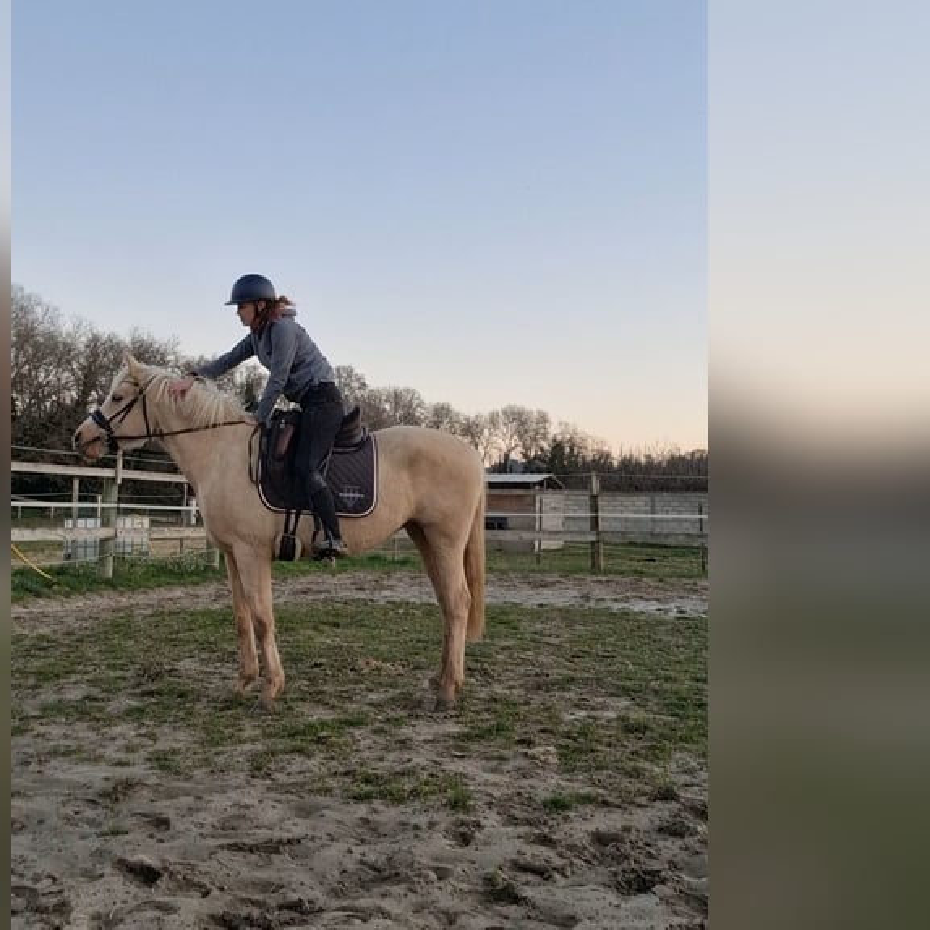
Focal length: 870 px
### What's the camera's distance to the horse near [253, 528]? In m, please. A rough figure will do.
4.74 m.

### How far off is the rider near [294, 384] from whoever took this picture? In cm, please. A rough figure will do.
476 cm.

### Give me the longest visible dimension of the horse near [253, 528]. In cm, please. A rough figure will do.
246 cm.

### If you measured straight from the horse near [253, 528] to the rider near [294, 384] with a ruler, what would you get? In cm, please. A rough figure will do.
82 cm.

